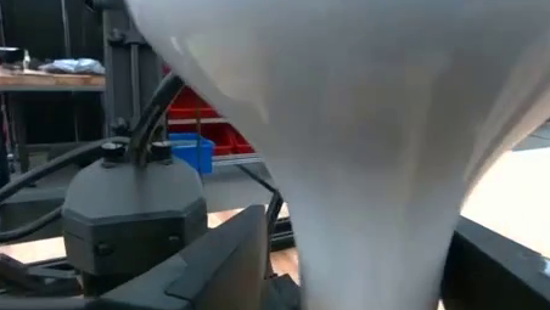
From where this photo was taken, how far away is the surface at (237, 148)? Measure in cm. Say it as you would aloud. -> Three hundred thirteen centimetres
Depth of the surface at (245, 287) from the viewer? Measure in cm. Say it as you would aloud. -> Eight centimetres
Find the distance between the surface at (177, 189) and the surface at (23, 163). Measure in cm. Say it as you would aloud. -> Two hundred fifty-five centimetres
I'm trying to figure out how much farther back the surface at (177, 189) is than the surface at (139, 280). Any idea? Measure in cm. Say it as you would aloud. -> Thirteen centimetres
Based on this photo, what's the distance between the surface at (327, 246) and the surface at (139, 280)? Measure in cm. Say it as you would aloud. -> Three centimetres
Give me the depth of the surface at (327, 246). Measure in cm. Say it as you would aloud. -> Eight centimetres
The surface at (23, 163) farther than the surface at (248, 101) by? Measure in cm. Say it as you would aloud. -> Two hundred twenty-eight centimetres
